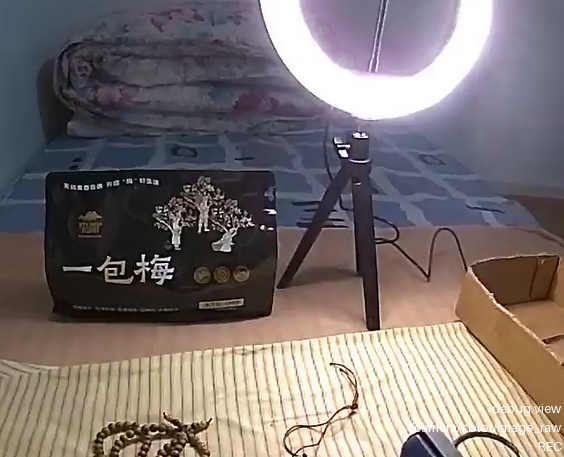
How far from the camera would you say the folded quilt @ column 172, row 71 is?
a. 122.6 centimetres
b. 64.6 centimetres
a
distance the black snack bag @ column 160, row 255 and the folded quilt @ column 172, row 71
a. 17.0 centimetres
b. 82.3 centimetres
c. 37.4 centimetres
b
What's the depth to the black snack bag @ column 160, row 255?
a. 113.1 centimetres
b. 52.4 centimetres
b
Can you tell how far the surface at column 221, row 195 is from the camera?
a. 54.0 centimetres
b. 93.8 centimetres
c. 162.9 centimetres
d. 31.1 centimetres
a
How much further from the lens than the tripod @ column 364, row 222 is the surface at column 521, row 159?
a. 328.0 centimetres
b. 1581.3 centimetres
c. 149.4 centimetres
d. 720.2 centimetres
c
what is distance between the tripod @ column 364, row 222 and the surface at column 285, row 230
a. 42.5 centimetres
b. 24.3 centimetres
b
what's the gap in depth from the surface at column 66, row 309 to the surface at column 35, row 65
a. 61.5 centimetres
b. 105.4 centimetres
a
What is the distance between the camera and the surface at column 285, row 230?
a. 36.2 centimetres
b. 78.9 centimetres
b
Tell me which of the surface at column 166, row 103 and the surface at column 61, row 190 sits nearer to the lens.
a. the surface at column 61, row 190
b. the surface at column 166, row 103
a
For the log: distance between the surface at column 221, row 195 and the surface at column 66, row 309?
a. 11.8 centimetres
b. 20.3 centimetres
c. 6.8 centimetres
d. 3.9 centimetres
b
